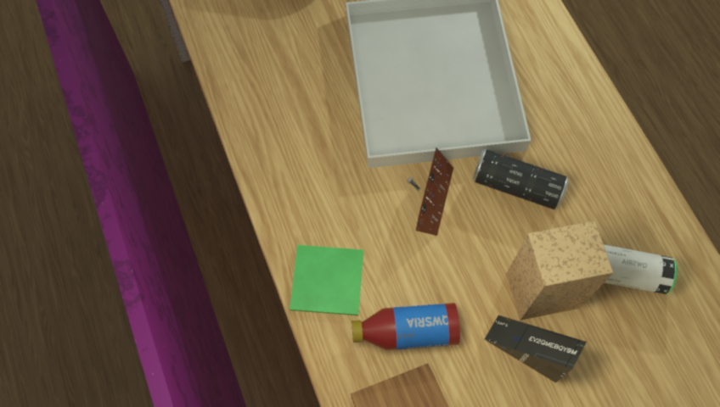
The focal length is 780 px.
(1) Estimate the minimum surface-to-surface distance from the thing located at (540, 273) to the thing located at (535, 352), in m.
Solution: 0.009
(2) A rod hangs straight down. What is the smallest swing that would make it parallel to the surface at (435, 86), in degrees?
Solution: 90
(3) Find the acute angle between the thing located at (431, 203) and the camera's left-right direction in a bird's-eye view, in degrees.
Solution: 75
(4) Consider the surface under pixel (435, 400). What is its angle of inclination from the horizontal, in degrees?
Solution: 16
